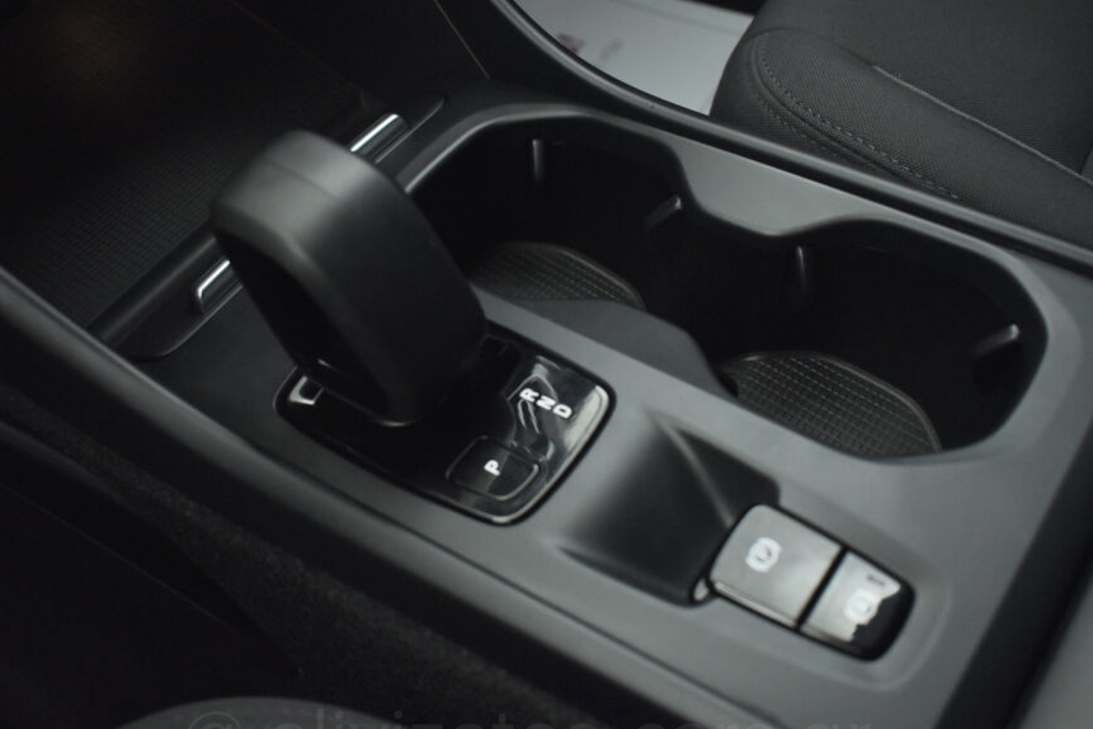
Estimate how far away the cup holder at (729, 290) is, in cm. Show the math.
Edge pixels: (423, 183), (1024, 393)
Real size: about 20.5 cm
Size in the image = sqrt((1024 - 423)^2 + (393 - 183)^2) = 637 px
Focal length: about 1190 px
Depth = focal length * real size / size in the image = 1190 * 20.5 / 637 = 38.3 cm
